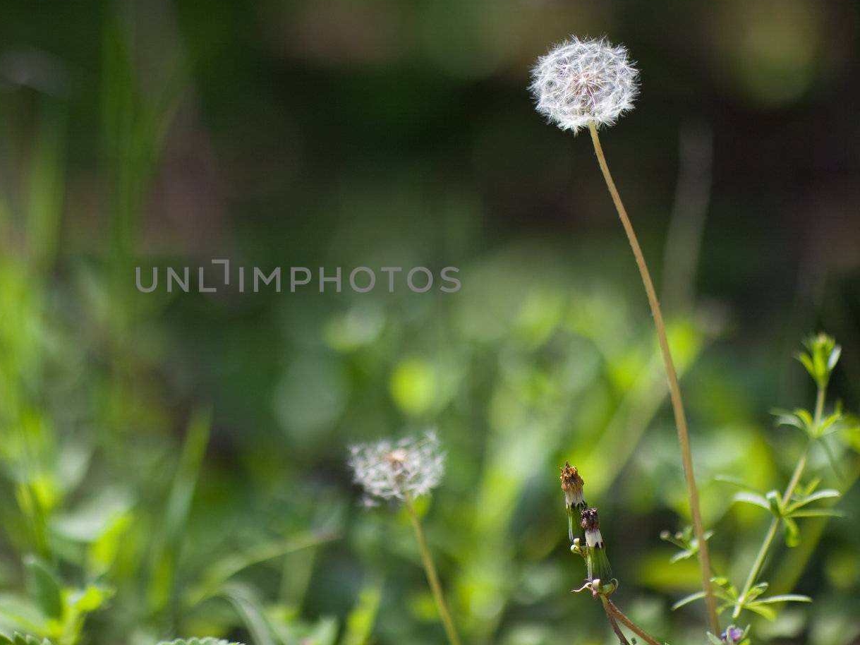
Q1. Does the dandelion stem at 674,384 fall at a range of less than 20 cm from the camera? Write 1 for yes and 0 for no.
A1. 0

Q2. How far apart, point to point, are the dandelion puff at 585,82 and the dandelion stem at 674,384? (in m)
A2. The distance is about 0.118 m.

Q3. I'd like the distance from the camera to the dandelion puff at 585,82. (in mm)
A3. That's 497 mm.

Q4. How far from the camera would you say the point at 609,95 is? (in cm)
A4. Close to 49.4 cm.

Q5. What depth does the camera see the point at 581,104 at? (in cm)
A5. I'd say 49.8 cm.

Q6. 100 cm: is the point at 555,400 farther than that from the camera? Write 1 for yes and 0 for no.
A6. 0

